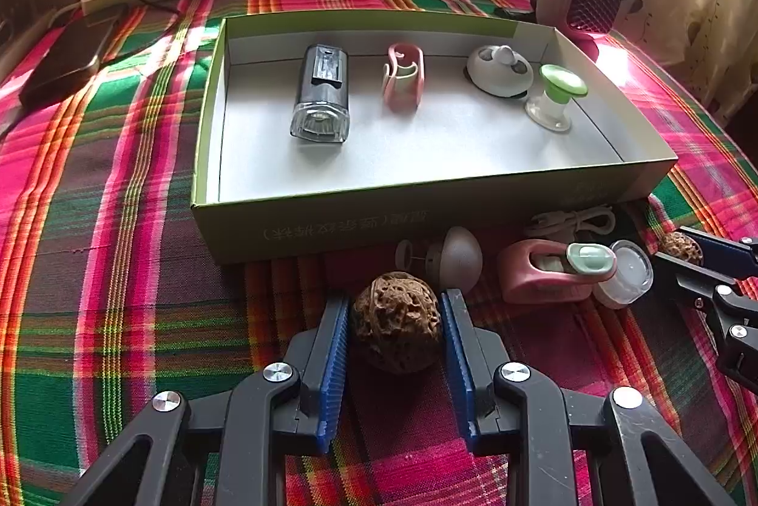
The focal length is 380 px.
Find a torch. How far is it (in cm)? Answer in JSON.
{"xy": [321, 95], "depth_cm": 16.7}
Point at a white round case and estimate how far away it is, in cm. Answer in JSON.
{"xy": [500, 68], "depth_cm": 22.3}
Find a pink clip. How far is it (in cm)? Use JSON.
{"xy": [402, 77], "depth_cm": 20.1}
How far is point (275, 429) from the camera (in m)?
0.065
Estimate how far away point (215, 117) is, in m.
0.154
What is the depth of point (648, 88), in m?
0.312
